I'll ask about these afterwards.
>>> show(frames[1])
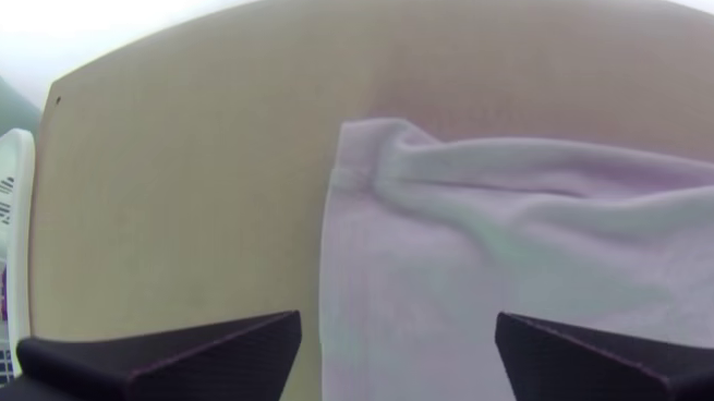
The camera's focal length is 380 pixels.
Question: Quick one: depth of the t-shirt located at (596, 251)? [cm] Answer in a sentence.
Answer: The t-shirt located at (596, 251) appears at a camera distance of 16.3 cm.

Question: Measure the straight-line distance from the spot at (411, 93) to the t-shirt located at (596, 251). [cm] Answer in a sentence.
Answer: Going straight from the spot at (411, 93) to the t-shirt located at (596, 251) covers 12.9 cm.

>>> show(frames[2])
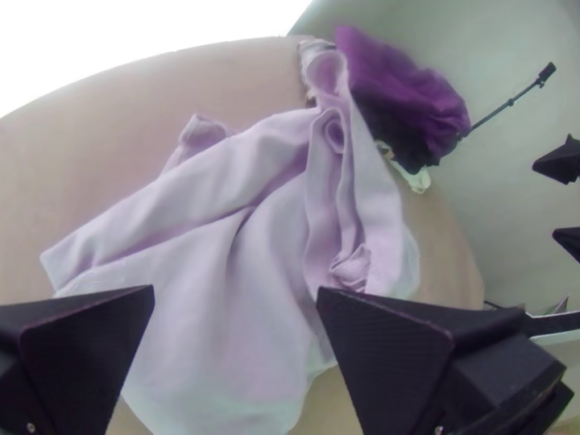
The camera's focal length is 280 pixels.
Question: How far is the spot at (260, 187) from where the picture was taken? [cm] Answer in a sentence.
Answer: The spot at (260, 187) appears at a camera distance of 16.7 cm.

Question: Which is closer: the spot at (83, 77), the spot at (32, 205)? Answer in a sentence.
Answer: The nearer to the camera, of the spot at (83, 77) and the spot at (32, 205), is the spot at (32, 205).

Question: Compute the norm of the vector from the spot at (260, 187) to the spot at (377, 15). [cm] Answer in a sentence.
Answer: The distance of the spot at (260, 187) from the spot at (377, 15) is about 168.9 cm.

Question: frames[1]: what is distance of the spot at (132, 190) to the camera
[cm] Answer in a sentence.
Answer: The depth at the spot at (132, 190) is 20.6 cm.

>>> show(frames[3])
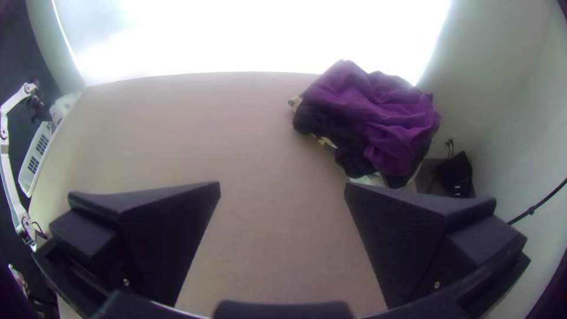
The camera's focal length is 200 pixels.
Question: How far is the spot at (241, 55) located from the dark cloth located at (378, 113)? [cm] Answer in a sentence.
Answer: Between the spot at (241, 55) and the dark cloth located at (378, 113), the distance is 60.6 cm.

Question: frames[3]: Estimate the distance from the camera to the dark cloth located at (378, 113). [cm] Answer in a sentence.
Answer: From the lens, the dark cloth located at (378, 113) is about 30.9 cm away.

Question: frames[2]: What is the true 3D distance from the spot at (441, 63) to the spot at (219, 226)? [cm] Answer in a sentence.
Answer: Between the spot at (441, 63) and the spot at (219, 226), the distance is 172.9 cm.

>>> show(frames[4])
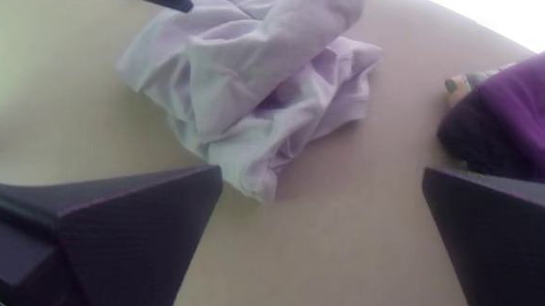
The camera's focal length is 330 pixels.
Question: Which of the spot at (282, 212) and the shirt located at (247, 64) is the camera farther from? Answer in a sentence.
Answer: Of the spot at (282, 212) and the shirt located at (247, 64), the more distant from the viewpoint is the spot at (282, 212).

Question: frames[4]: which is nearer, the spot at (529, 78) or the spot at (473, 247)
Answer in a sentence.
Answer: Comparing how far the spot at (529, 78) and the spot at (473, 247) are from the camera, the nearer is the spot at (473, 247).

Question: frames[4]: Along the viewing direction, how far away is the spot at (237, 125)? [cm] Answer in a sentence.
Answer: Along the camera's viewing axis, the spot at (237, 125) is 30.2 cm out.

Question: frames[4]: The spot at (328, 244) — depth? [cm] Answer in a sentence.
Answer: The camera sees the spot at (328, 244) at a depth of 31.7 cm.

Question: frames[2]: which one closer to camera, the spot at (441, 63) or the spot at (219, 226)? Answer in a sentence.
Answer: Of the spot at (441, 63) and the spot at (219, 226), the shallower in depth is the spot at (219, 226).

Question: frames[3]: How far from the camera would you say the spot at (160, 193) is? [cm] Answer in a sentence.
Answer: Seen from the camera, the spot at (160, 193) lies at a depth of 6.2 cm.

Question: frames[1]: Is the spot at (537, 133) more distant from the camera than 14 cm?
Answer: yep

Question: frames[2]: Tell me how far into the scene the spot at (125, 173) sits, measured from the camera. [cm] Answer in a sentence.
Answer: As far as I can tell, the spot at (125, 173) is 19.3 cm from the camera.

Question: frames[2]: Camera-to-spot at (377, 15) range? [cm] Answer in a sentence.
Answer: The spot at (377, 15) appears at a camera distance of 125.9 cm.

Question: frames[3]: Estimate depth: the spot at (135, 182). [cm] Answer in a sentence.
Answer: The camera sees the spot at (135, 182) at a depth of 34.5 cm.

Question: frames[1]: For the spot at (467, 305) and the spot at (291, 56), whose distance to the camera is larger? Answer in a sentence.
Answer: Of the spot at (467, 305) and the spot at (291, 56), the one with the larger depth is the spot at (291, 56).

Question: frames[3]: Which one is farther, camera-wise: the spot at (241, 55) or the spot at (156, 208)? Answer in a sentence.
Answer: Of the spot at (241, 55) and the spot at (156, 208), the one farther from the camera is the spot at (241, 55).

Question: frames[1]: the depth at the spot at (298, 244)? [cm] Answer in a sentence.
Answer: Along the camera's viewing axis, the spot at (298, 244) is 18.3 cm out.

